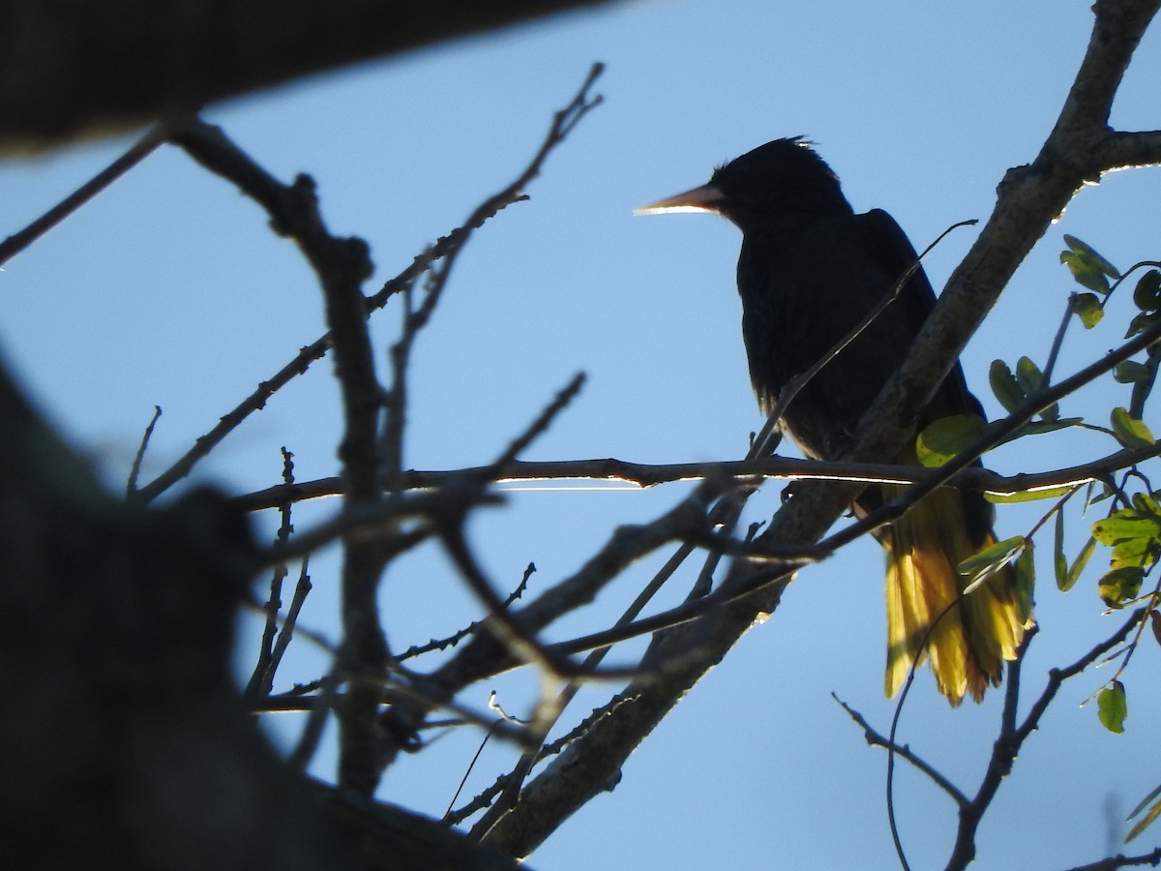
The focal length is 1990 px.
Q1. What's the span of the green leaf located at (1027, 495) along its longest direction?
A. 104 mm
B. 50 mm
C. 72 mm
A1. B.

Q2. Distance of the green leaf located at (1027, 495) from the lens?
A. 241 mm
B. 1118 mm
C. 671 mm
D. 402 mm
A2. B.

